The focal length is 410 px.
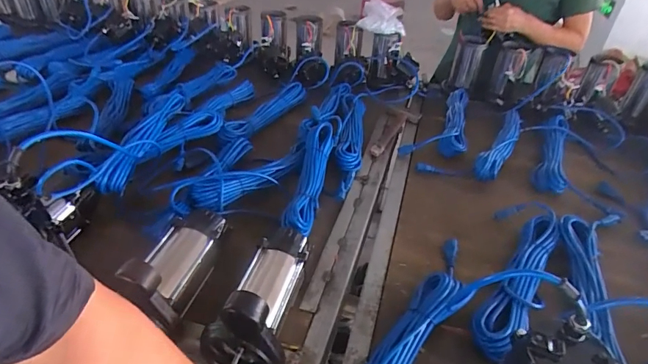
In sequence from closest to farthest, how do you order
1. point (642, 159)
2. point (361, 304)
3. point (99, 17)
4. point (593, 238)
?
point (361, 304) < point (593, 238) < point (642, 159) < point (99, 17)

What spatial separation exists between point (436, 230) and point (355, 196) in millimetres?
189

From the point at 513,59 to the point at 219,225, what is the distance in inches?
38.75

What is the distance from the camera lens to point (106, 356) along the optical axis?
1.120 ft

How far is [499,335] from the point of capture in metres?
0.631

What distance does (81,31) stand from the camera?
143.9 centimetres

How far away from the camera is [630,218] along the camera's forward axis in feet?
2.902

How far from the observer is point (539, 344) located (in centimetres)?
40.6

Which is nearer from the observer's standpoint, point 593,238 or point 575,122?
point 593,238

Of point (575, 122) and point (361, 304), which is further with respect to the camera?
point (575, 122)

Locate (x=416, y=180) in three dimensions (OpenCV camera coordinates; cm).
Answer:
(22.5, -0.3, 99.6)

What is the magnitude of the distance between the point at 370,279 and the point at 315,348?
6.94 inches

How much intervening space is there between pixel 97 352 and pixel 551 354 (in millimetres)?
417

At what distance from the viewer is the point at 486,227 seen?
858 mm

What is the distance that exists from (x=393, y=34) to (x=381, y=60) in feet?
0.338

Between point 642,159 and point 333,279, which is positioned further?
point 642,159

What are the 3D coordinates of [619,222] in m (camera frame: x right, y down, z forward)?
(0.643, 0.089, 0.889)

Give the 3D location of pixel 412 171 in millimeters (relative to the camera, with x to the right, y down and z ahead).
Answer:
(219, -26, 1013)

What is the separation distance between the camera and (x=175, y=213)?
0.771 m

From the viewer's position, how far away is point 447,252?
2.550 feet

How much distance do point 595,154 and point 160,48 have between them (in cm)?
136.0

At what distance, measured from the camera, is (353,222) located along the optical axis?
857 mm

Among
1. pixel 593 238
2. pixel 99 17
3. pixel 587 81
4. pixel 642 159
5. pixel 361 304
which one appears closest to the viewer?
pixel 361 304
